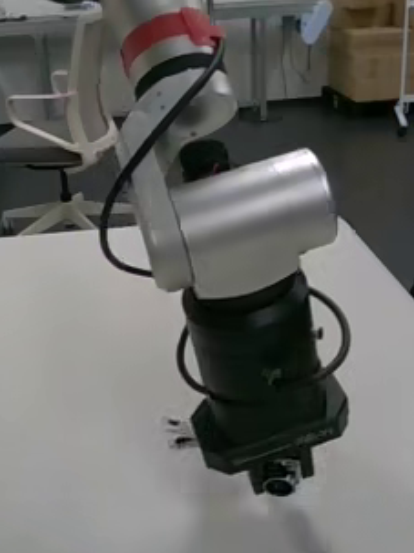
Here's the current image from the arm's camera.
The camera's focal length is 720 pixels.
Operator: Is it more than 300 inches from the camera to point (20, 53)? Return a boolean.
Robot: False
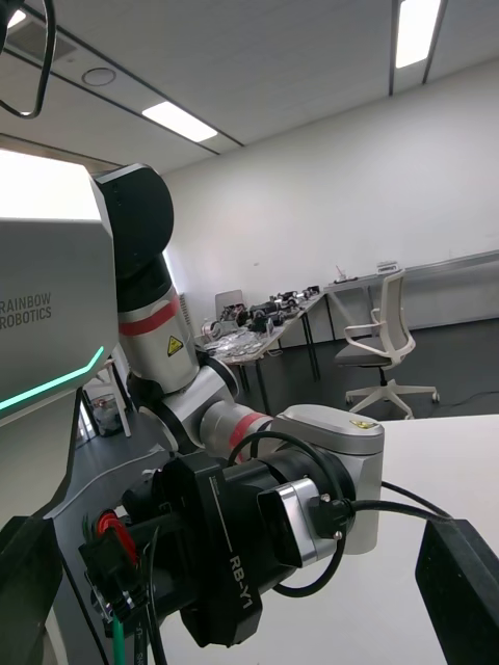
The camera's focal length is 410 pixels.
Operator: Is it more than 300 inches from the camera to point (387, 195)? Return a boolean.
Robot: False
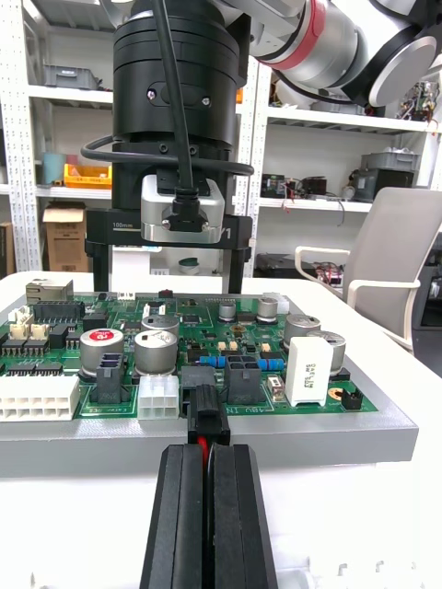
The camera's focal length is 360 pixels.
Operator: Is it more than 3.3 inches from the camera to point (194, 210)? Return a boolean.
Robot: True
